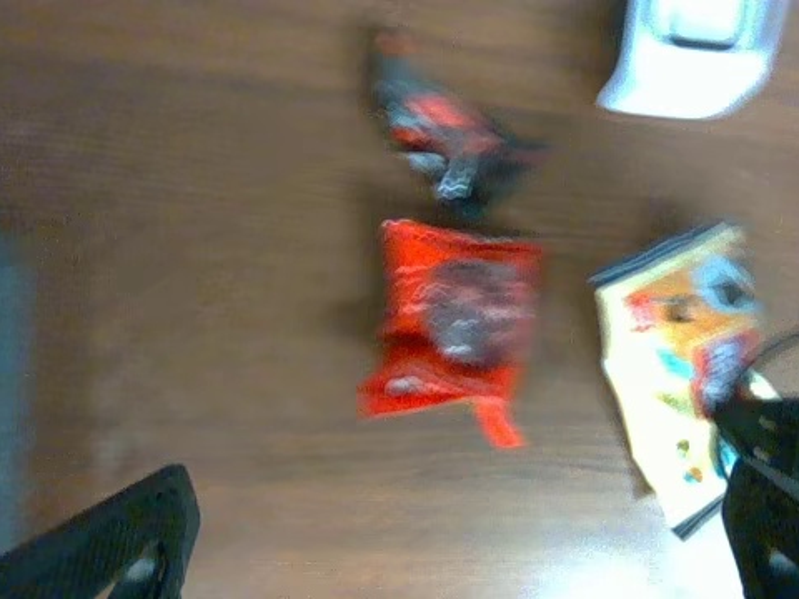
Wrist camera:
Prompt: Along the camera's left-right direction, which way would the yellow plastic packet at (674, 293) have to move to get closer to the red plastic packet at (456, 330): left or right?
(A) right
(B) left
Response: B

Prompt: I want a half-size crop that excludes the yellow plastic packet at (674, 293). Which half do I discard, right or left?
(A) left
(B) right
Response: B

